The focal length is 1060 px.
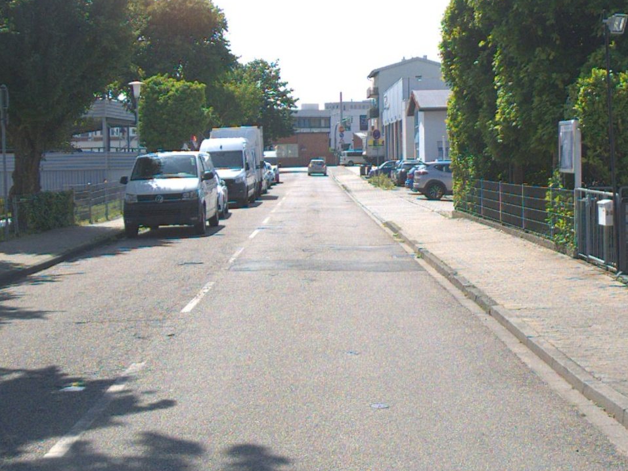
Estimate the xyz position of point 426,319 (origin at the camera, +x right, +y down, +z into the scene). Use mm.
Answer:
(1193, 843, 11218)

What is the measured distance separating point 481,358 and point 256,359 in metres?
1.90

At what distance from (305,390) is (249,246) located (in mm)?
13867

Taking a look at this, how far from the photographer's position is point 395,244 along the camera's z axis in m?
21.8

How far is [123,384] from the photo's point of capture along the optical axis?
8.01 metres

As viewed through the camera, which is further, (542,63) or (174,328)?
(542,63)

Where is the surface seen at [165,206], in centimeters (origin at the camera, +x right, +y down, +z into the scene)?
(-345, -65, 2488)

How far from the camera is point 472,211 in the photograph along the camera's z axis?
89.9ft

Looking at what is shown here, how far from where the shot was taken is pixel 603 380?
7738mm

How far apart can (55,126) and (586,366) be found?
71.8 ft

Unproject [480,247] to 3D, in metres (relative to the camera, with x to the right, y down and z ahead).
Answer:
(2.96, 0.22, 18.75)

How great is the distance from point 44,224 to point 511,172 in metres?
11.5

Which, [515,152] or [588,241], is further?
[515,152]

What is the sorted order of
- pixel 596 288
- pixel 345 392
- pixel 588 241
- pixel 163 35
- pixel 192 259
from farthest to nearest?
pixel 163 35 > pixel 192 259 > pixel 588 241 > pixel 596 288 > pixel 345 392

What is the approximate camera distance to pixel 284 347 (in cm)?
939

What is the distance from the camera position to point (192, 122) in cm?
5186

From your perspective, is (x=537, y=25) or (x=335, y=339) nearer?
(x=335, y=339)

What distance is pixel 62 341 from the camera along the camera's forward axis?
10161mm

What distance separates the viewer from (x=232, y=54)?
65.6m

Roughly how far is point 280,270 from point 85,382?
8.39m

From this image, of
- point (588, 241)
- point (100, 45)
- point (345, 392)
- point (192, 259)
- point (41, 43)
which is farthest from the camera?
point (100, 45)

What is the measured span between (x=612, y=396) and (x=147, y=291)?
830 cm

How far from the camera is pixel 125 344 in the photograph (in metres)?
9.87
